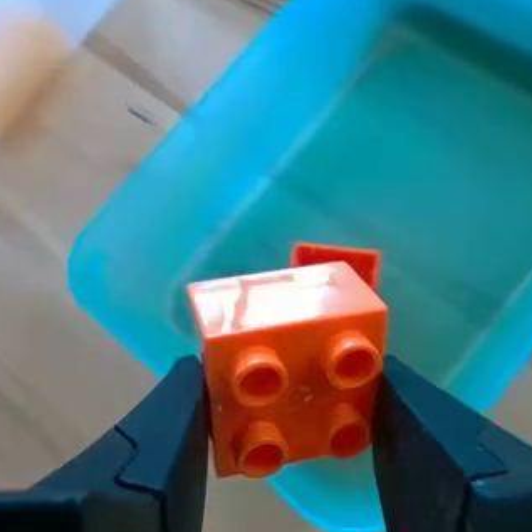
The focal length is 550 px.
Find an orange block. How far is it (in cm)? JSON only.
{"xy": [291, 321], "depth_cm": 9.1}
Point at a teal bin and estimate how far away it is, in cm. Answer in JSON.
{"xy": [453, 126], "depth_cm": 22.7}
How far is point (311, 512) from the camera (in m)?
0.140
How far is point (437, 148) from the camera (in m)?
0.227
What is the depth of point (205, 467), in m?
0.097
